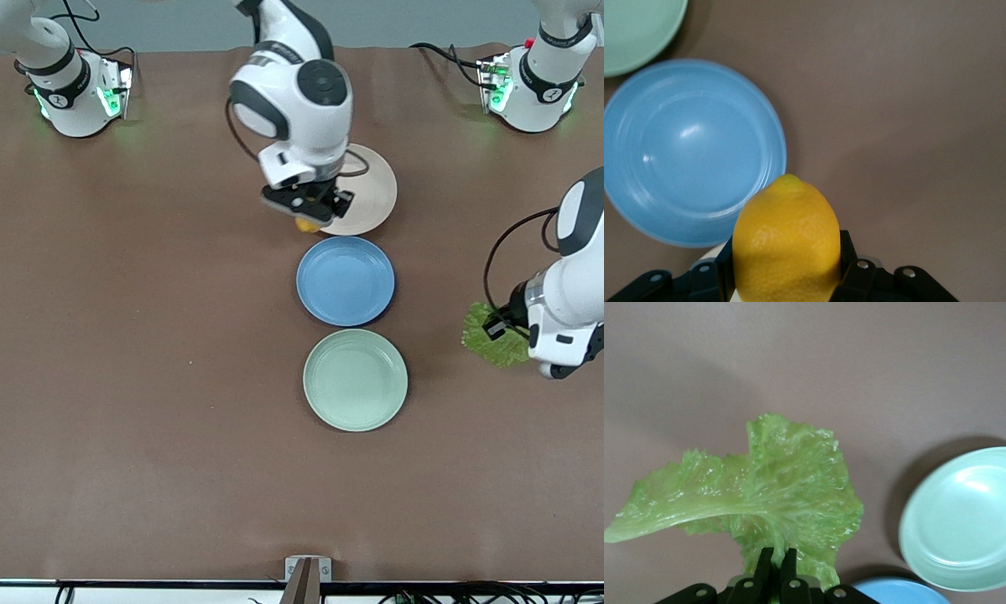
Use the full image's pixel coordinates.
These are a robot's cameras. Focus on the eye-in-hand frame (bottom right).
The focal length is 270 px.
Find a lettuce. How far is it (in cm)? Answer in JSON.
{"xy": [758, 494], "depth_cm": 13.7}
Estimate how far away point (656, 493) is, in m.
0.140
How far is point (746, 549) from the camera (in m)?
0.152
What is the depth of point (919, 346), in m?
0.281
